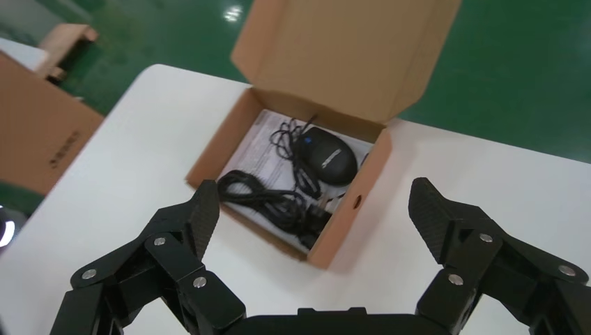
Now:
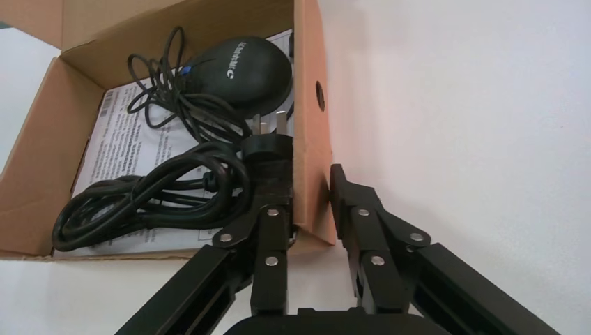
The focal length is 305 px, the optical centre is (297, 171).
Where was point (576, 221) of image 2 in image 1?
hidden
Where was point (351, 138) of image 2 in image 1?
[378, 219]
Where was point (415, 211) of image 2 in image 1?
[401, 267]
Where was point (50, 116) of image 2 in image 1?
[212, 164]
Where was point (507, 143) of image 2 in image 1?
hidden
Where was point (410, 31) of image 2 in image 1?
[422, 166]
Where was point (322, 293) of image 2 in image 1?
[348, 295]
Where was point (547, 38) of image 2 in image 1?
[488, 194]
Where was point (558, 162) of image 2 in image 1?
hidden
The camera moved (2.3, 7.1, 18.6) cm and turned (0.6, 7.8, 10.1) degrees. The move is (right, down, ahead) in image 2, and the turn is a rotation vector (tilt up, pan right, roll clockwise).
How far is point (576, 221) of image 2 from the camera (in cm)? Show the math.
Match in image 1: hidden, so can't triangulate
Depth by eye ≈ 14.2 cm
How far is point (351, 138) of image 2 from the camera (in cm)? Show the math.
Match in image 1: (378, 219)
Lens distortion: small
Without the rotation = (378, 219) rotated by (-0.6, -7.8, -10.1) degrees = (342, 210)
Shift in y = 210 - 138 = 72 px
Pixels from centre = 210 - 171 = 39 px
Depth = (focal length · move down - pixels from centre · move ahead) / shift = (305 · 7.1 - 39 · 18.6) / 72 = (2165.5 - 725.4) / 72 = 1440.1 / 72 = 20.0 cm
